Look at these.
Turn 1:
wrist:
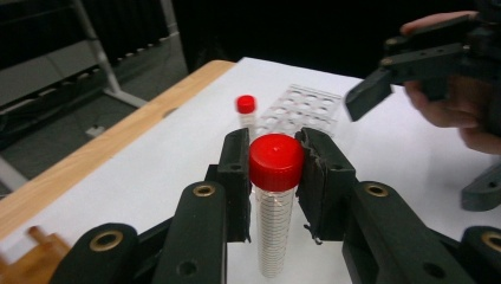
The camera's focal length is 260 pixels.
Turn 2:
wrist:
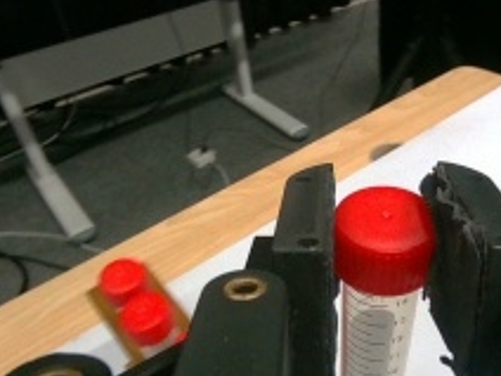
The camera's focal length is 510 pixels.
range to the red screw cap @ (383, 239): 7.9 centimeters.
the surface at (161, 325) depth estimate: 21.6 centimeters.
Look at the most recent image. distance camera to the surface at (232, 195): 52.9 centimeters.
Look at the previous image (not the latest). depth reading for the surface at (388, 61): 19.3 centimeters.
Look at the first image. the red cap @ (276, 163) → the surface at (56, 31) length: 208.6 centimeters.
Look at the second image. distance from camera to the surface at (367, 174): 49.2 centimeters.
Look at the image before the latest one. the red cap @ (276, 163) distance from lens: 8.7 centimeters.
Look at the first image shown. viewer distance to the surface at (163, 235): 6.8 centimeters.
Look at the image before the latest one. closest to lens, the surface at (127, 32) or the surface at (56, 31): The surface at (56, 31).
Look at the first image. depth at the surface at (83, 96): 177.1 centimeters.
